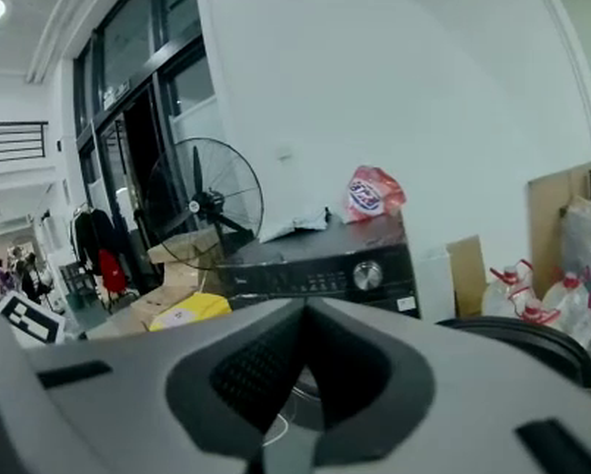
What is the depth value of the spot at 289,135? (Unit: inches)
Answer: It's roughly 48.7 inches from the lens.
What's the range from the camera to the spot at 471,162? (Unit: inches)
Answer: Looks like 36.4 inches.
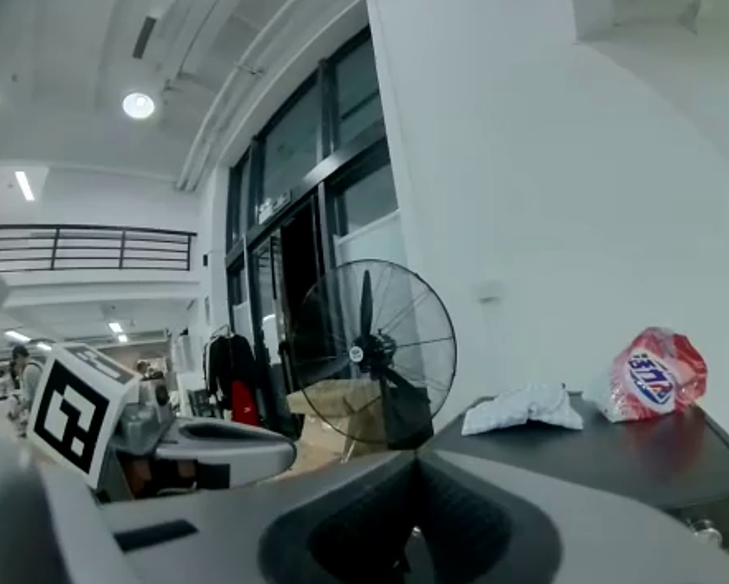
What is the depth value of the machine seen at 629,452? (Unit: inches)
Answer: It's roughly 7.9 inches from the lens.
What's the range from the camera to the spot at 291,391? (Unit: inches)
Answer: Looks like 99.0 inches.
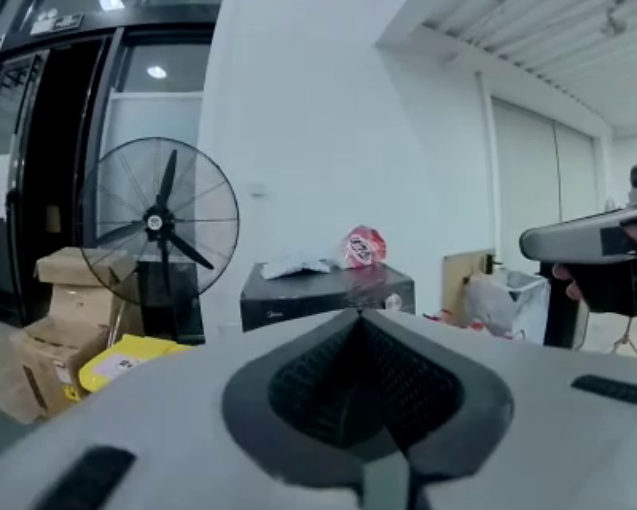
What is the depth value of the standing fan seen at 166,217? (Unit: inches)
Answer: It's roughly 42.2 inches from the lens.
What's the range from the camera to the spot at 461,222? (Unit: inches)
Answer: Looks like 68.6 inches.
